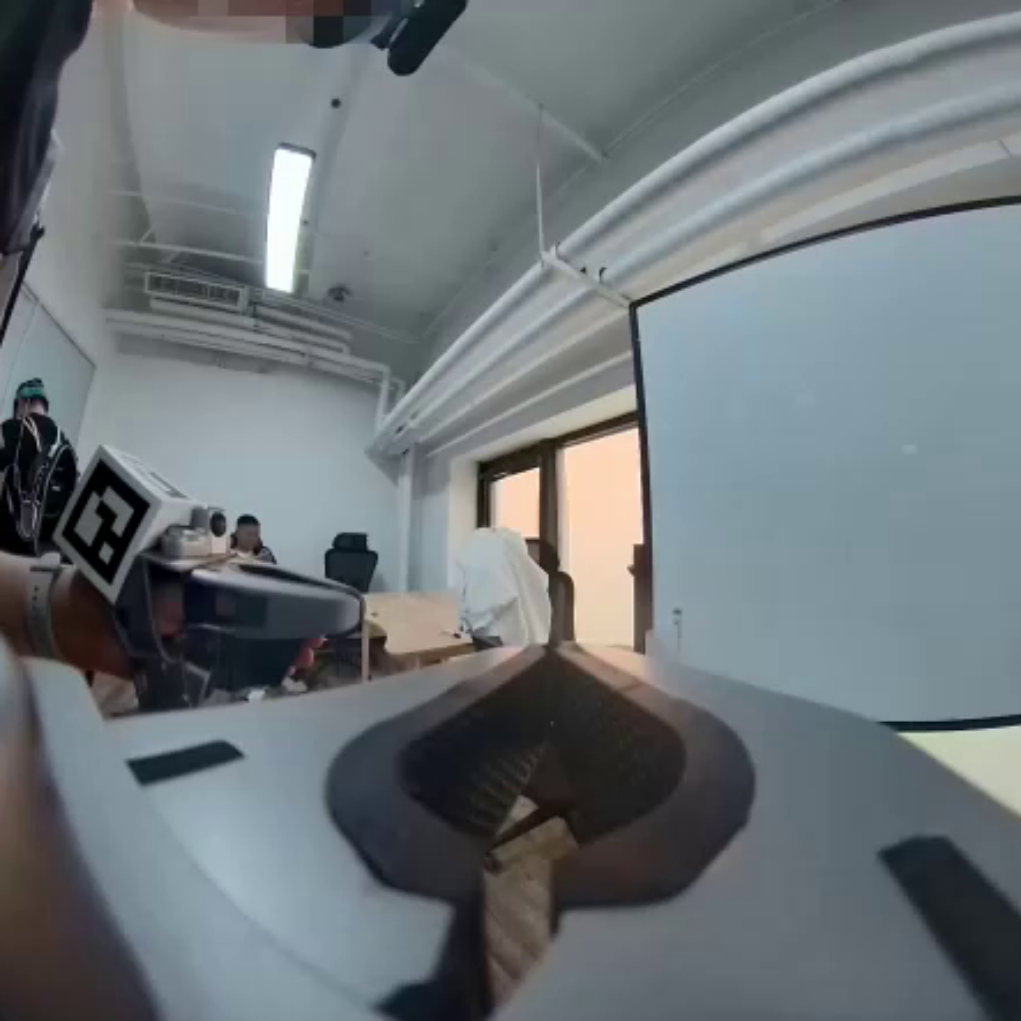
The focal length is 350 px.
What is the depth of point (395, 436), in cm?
281.2
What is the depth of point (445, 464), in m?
2.807
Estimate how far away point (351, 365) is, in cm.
282.6
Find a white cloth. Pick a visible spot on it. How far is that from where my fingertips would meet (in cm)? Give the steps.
Where the fingertips would meet: pixel (536, 645), depth ~ 10.7 cm
White cloth: pixel (503, 586), depth ~ 118.8 cm
Ahead = object depth - fingertip depth = 118.8 - 10.7 = 108.1 cm
Right of the fingertips ~ -18.6 cm
Down from the fingertips ~ 31.7 cm
Distance = sqrt(ahead**2 + right**2 + down**2) = sqrt(108.1**2 + (-18.6)**2 + 31.7**2) = 114.2 cm
